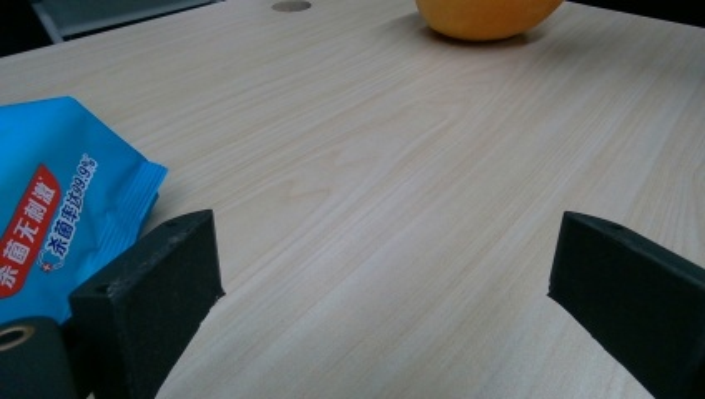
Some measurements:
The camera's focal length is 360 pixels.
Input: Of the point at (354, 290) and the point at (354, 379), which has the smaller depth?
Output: The point at (354, 379).
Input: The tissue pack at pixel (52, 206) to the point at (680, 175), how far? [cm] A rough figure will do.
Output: About 31 centimetres.
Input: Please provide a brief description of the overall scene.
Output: The photo shows a light wood-grain tabletop viewed from between two dark gripper fingers. A blue packet with Chinese lettering lies at the left, and the lower part of a rounded orange object is visible at the top. A round, greyish disc-like feature can also be seen on the table's surface near the top.
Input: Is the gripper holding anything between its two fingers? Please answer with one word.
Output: No
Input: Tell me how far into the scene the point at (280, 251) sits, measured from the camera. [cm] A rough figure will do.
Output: About 17 centimetres.
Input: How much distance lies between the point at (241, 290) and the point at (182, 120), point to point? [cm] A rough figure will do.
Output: About 16 centimetres.
